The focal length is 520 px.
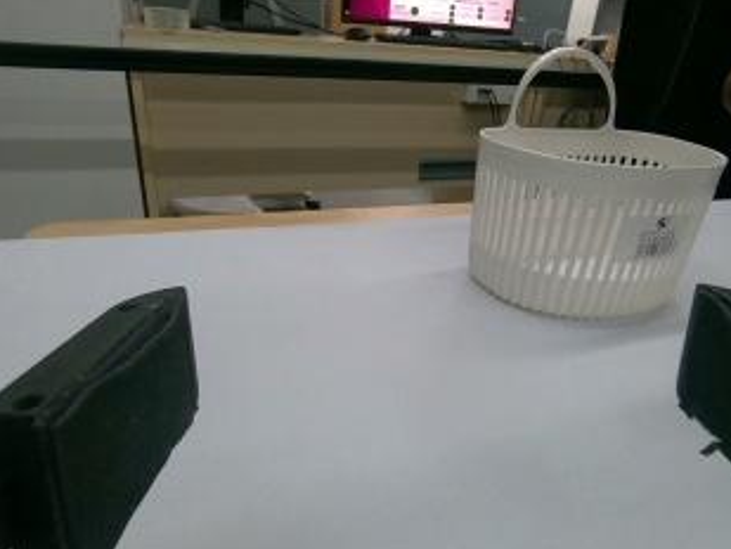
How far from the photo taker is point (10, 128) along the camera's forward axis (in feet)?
3.955

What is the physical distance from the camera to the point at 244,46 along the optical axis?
4.127 ft

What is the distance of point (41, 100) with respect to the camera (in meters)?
1.205

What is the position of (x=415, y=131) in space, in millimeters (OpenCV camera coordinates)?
(152, -434, 1553)

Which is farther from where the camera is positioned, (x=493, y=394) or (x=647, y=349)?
(x=647, y=349)

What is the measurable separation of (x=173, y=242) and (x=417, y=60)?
1.136 meters

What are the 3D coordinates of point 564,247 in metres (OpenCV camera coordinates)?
(0.119, -0.016, 0.304)

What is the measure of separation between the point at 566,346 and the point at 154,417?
26.5 centimetres

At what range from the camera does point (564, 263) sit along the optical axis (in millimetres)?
308

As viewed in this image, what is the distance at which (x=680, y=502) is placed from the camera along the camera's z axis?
0.197 meters

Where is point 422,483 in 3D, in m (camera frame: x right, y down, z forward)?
(0.022, 0.082, 0.201)

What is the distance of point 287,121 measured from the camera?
142.1 cm

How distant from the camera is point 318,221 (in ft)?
1.741

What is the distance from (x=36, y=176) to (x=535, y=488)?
55.28 inches

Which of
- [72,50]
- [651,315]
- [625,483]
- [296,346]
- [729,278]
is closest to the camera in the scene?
[625,483]

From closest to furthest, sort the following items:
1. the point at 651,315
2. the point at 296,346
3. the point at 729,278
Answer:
1. the point at 296,346
2. the point at 651,315
3. the point at 729,278

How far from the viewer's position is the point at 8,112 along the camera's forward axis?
3.908 ft

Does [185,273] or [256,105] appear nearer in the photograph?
[185,273]

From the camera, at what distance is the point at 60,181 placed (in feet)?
4.211

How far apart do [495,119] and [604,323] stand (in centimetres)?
140.4

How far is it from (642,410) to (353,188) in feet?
4.550

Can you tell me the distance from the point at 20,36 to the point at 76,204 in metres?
0.389

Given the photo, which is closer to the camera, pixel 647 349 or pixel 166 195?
pixel 647 349
